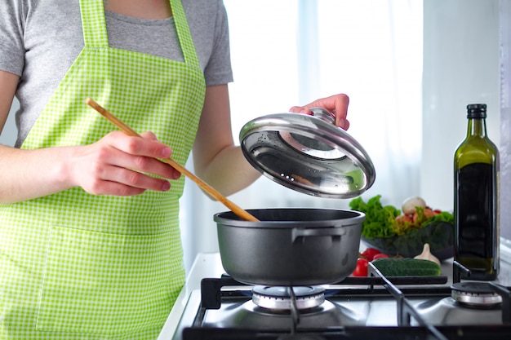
**Estimate depth: the wooden spoon at (175,165). Measure in feet.**
4.2

**how big is the dark green bottle at (477,198) lengthwise
Measure in feet.**
1.0

**Is the dark green bottle at (477,198)'s width under 0.12 ft? Reply YES or NO.**
NO

**In this picture, how far from the camera is the cucumber at (406,267) (feet)?**
5.0

**Camera distance of the dark green bottle at (477,198) (feet)?**
5.0

**wondering how long the glass pot lid at (308,153) is
Measure in feet.**
0.7

